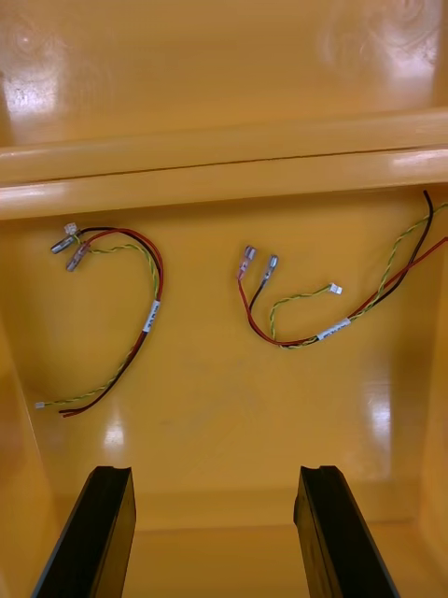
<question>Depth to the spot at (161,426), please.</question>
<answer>0.280 m</answer>
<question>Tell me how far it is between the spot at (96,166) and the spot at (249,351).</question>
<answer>0.156 m</answer>
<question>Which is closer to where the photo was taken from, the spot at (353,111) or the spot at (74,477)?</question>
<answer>the spot at (353,111)</answer>
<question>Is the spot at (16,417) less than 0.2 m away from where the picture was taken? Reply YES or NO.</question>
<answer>NO</answer>
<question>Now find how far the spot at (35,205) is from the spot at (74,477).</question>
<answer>0.230 m</answer>
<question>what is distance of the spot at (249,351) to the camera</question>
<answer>0.259 m</answer>
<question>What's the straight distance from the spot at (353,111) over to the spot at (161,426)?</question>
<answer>0.248 m</answer>
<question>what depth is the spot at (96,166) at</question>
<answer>0.163 m</answer>
